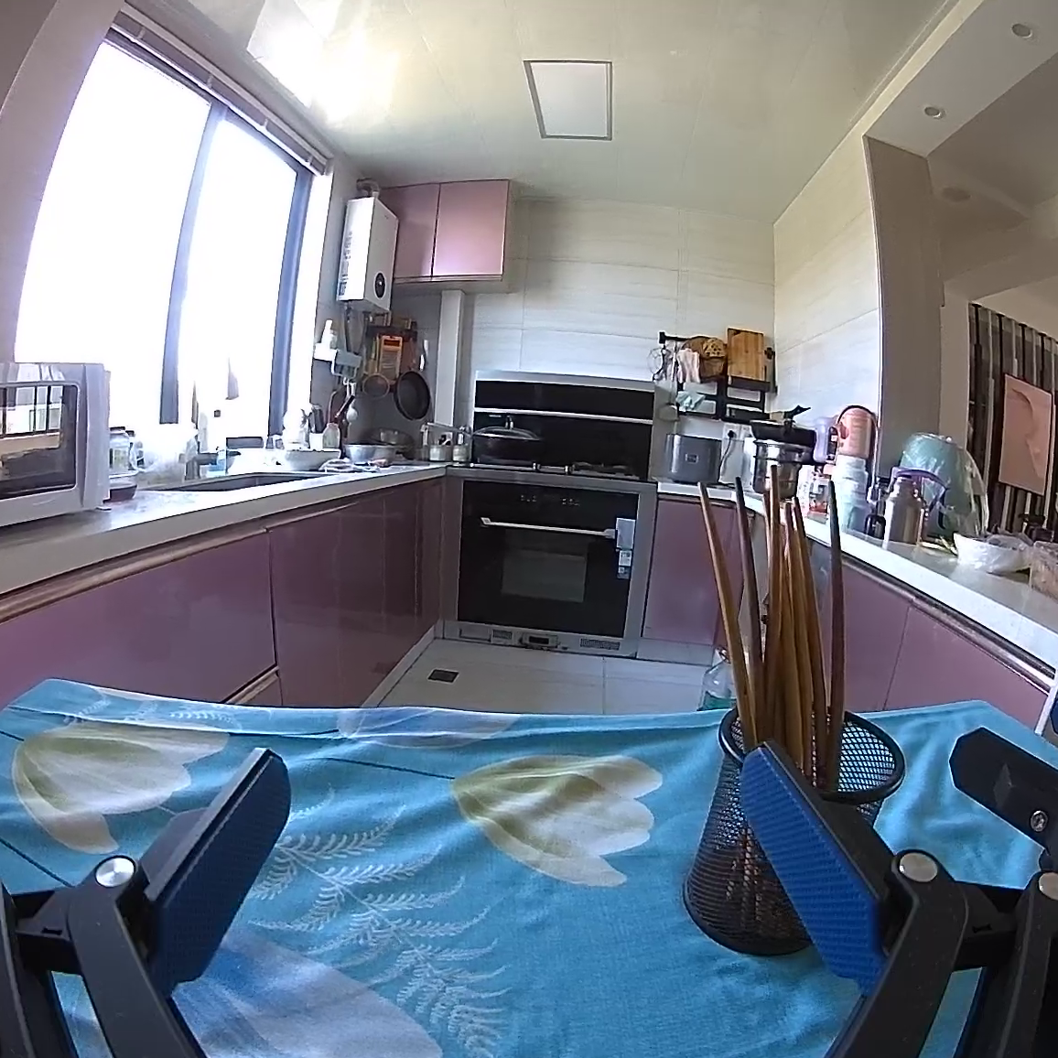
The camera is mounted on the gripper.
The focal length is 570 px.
1. 0.5 m: is the oven at pixel (552, 551) wider than that?
[A] No
[B] Yes
[B] Yes
2. Tell me which of the chopstick at pixel (739, 692) and the blue floral cloth is more distant from the lens.
[A] the chopstick
[B] the blue floral cloth
[A] the chopstick
3. Work out how far the oven at pixel (552, 551) is from the camera's viewpoint.
[A] 0.247 m
[B] 0.534 m
[C] 2.483 m
[D] 1.151 m
[C] 2.483 m
